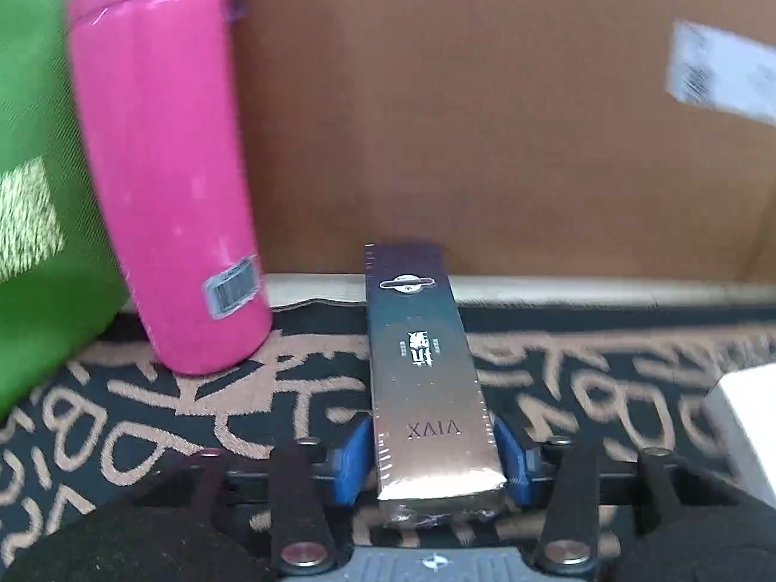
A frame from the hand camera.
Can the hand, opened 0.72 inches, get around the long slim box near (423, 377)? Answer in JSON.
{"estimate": false}

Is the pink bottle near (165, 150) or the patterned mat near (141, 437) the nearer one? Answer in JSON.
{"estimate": "pink bottle"}

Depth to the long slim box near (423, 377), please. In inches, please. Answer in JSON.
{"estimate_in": 6.2}

